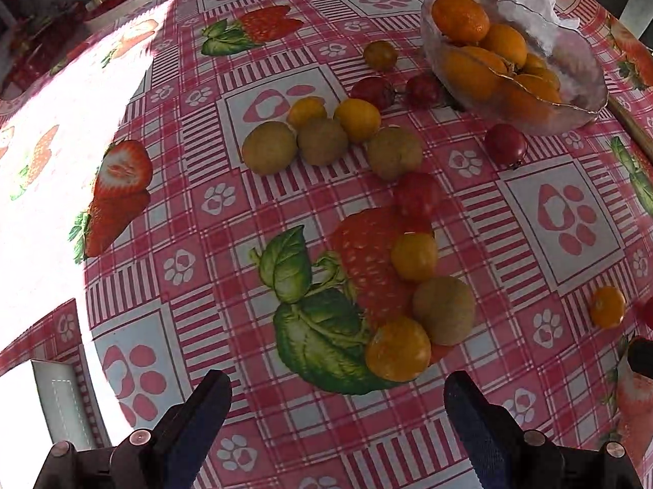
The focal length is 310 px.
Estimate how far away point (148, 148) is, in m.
0.163
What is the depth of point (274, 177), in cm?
15.0
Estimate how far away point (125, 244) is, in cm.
14.8
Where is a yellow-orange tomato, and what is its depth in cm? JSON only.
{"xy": [399, 349], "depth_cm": 10.9}
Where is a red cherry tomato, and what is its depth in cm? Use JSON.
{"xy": [416, 194], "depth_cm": 12.6}
